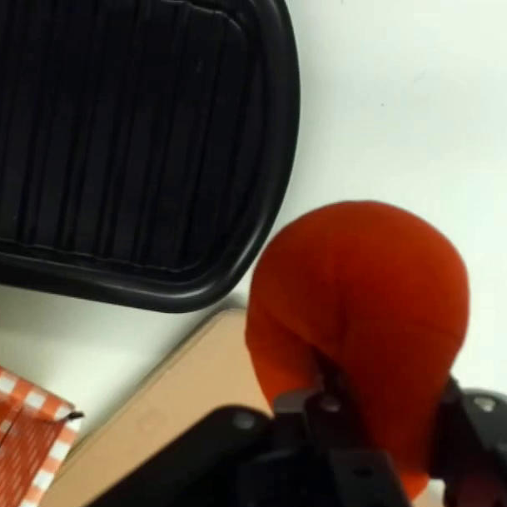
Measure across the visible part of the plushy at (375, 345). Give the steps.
Real span ≈ 5.3 cm
Endpoints: (246, 312), (452, 365)
Apparent span = √((452 - 246)² + (365 - 312)²) = 213 px
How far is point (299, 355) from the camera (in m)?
0.150
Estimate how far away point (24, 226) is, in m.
0.280
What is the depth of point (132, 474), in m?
0.104
